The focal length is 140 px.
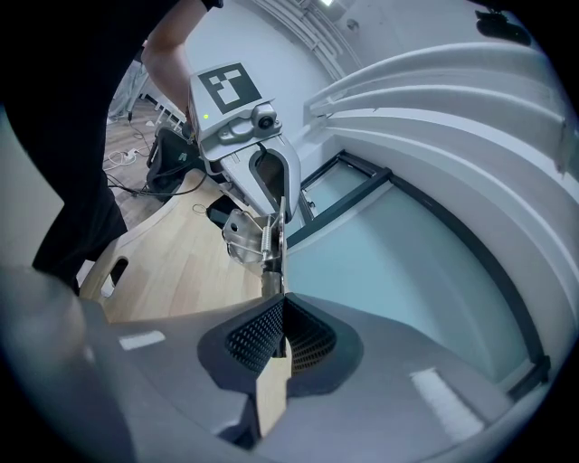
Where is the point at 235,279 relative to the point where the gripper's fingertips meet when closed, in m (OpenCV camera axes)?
(-0.198, 0.152, 0.398)

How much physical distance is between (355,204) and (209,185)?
3.816 ft

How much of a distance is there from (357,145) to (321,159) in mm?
624

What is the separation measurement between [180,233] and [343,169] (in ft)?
5.84

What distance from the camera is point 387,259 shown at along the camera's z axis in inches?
30.05

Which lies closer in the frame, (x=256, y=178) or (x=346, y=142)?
(x=256, y=178)

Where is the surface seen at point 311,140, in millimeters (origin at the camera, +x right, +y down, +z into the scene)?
(404, -1463, 2044)

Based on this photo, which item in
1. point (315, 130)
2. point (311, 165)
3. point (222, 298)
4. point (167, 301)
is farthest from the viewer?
point (315, 130)

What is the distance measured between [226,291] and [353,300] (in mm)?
767

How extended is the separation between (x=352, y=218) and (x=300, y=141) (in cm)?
178.8

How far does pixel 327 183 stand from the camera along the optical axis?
5.573ft

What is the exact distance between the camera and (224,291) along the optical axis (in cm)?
43.6

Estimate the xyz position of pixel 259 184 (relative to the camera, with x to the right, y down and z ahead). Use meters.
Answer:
(-0.031, -0.047, 0.144)

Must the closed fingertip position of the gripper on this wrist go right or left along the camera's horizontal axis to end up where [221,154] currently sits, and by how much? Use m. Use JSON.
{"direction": "left", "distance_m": 0.066}

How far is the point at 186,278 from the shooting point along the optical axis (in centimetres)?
35.6

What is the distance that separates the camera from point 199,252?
44.6 cm

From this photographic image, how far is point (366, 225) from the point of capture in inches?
39.60

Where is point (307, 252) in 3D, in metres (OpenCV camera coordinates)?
(0.188, 0.236, 1.290)

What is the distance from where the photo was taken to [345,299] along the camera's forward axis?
817mm

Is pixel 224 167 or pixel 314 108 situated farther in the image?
pixel 314 108

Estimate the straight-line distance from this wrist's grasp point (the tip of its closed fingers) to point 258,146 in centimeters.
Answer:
15.7

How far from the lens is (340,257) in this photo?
1027 millimetres

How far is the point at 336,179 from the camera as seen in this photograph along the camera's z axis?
5.270ft

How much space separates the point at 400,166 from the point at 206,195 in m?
1.31

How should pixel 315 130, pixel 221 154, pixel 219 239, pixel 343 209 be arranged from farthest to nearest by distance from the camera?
pixel 315 130 > pixel 343 209 > pixel 219 239 > pixel 221 154

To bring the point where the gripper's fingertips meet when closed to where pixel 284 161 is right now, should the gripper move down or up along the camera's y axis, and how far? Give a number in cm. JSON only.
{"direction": "up", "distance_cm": 13.6}

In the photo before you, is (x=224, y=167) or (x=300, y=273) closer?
(x=224, y=167)
